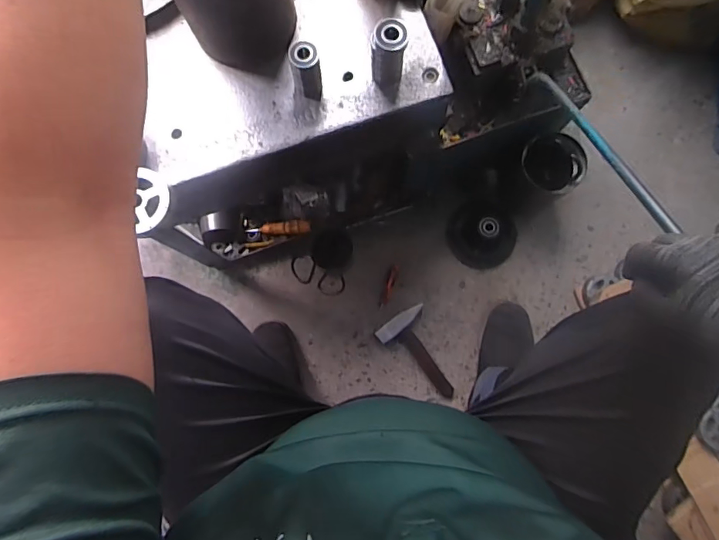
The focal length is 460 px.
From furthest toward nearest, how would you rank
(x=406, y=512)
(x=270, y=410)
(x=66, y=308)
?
(x=270, y=410)
(x=406, y=512)
(x=66, y=308)

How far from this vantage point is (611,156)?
50.7 cm

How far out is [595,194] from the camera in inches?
40.61

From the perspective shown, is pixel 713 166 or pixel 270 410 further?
pixel 713 166

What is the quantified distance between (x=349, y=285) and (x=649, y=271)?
0.660 meters

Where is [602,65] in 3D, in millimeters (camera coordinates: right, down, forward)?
(569, -481, 1082)

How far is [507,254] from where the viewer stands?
100.7 cm

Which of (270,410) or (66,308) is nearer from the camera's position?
(66,308)

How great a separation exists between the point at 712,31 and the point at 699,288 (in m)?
1.131

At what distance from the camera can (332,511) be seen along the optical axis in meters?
0.325

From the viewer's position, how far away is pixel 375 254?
99.2cm

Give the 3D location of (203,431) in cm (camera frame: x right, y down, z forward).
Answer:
(-16.9, 17.5, 49.8)

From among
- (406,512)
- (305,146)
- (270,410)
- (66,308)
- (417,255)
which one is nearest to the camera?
(66,308)

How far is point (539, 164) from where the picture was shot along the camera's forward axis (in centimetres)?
90.2

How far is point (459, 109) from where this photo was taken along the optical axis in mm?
744

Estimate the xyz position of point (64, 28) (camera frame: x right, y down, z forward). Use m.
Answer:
(-0.131, -0.107, 0.205)

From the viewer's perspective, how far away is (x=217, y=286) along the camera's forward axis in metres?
1.002

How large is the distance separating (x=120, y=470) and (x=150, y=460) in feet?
0.063

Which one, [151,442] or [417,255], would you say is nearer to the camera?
[151,442]

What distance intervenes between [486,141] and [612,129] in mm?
402

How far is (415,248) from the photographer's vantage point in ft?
3.289

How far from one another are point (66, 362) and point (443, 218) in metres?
0.876

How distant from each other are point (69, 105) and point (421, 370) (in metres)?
0.857
